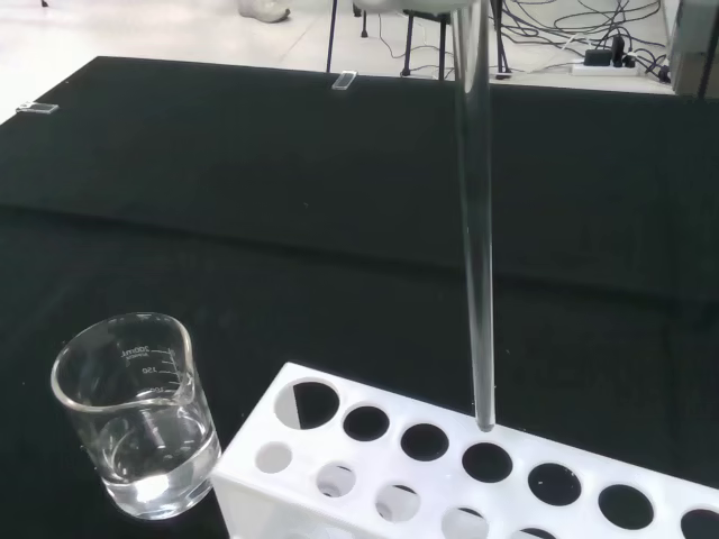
1. From the camera, how far is point (207, 474)? [inches]
15.3 in
2. What distance separates point (365, 521) from the camera? [inches]
11.0 in
3. Along the viewing direction, how far away is point (84, 513)? [inches]
15.3 in
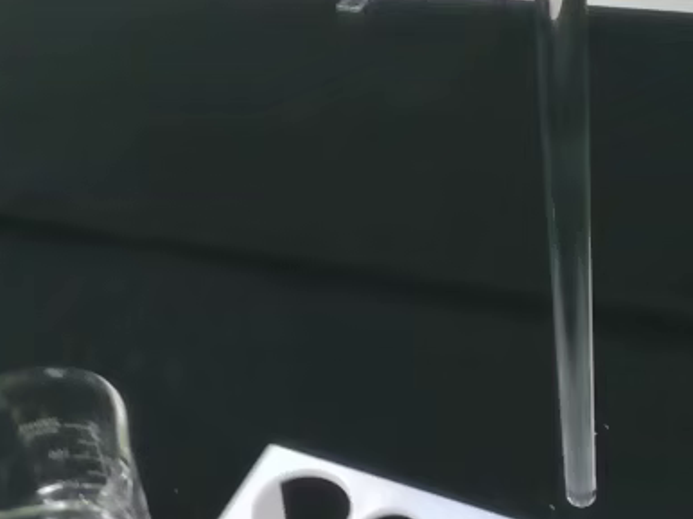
4. From the camera, how far is point (674, 507)? [inches]
17.7 in
5. What distance separates point (492, 202) from the camera? [inches]
24.4 in
6. Along the viewing direction, how far away is point (593, 139)? [inches]
26.3 in
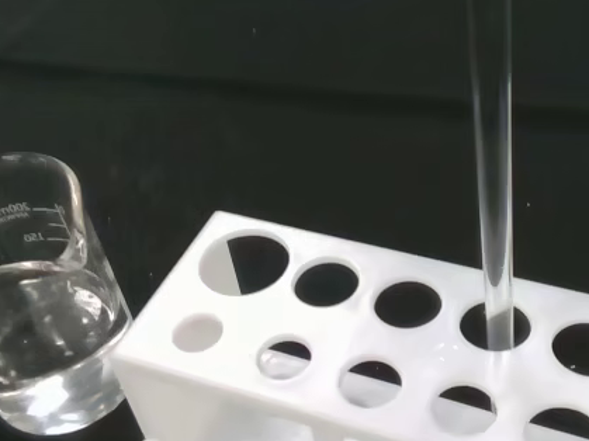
7. From the camera, how far is point (356, 47)? [inches]
21.6 in
8. What distance separates point (311, 422) from the camera? [inches]
9.8 in
9. Along the viewing direction, how far away is point (14, 304)? [inches]
12.3 in
